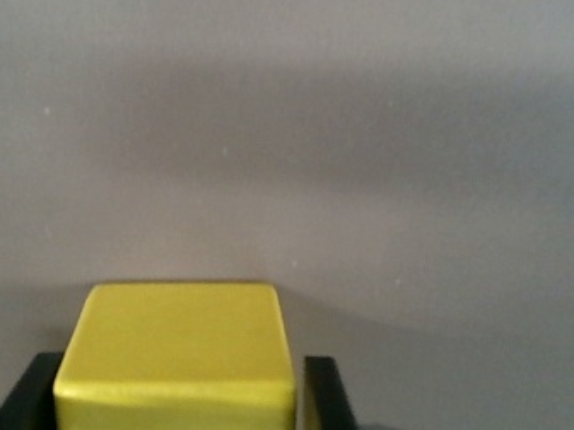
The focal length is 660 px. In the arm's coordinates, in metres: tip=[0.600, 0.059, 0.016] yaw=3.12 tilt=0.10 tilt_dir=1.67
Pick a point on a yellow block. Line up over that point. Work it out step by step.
Yellow block: pixel (173, 386)
Where the gripper would land: (189, 391)
Gap right in the picture ≈ -0.001 m
Gap up in the picture ≈ 0.018 m
Picture right, in the arm's axes = (cos(yaw), sin(yaw)) = (cos(3.12), sin(3.12)) = (-1.000, 0.022)
Picture up, in the arm's axes = (-sin(yaw), cos(yaw)) = (-0.022, -1.000)
Move = gap right × picture right + gap up × picture up = -0.001 × (-1.000, 0.022) + 0.018 × (-0.022, -1.000) = (0.001, -0.018) m
Goal = tip + move = (0.600, 0.059) + (0.001, -0.018) = (0.601, 0.041) m
Distance to move = √(0.001² + (-0.018)²) = 0.018 m
Lined up already (within 0.02 m)? 0.018 < 0.02, so yes
